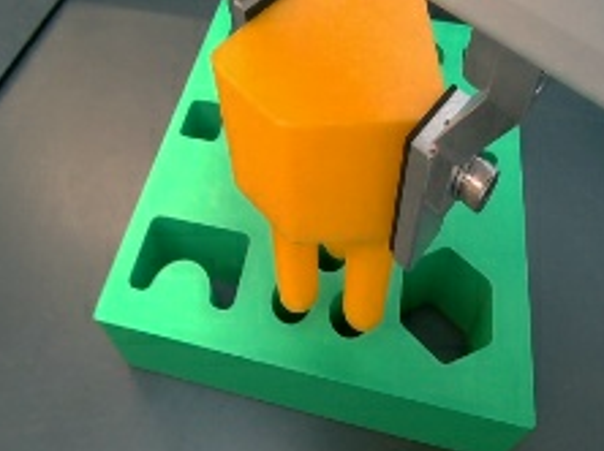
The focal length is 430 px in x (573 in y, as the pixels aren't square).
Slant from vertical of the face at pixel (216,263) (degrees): 2°
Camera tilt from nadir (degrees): 37°
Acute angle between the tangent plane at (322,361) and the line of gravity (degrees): 90°
